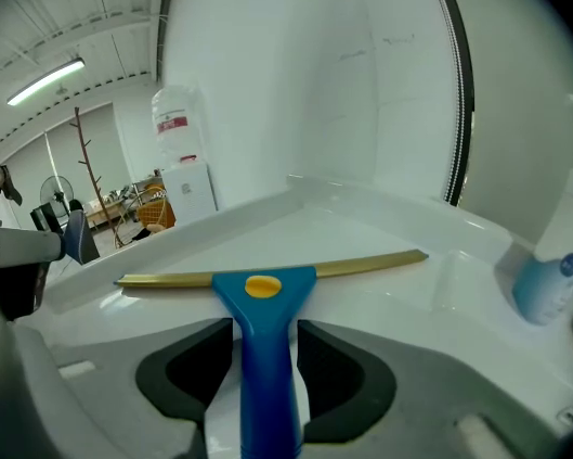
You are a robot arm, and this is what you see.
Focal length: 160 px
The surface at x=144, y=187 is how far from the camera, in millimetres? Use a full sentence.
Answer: From the lens, the surface at x=144, y=187 is about 2696 millimetres away.
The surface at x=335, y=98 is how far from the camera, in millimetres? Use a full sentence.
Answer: From the lens, the surface at x=335, y=98 is about 223 millimetres away.
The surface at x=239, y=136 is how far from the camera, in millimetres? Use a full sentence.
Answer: From the lens, the surface at x=239, y=136 is about 504 millimetres away.
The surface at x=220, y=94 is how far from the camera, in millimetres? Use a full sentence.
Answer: From the lens, the surface at x=220, y=94 is about 512 millimetres away.
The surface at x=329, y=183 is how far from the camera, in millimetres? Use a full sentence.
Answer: From the lens, the surface at x=329, y=183 is about 259 millimetres away.
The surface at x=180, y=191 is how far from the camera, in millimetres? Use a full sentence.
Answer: From the lens, the surface at x=180, y=191 is about 875 millimetres away.
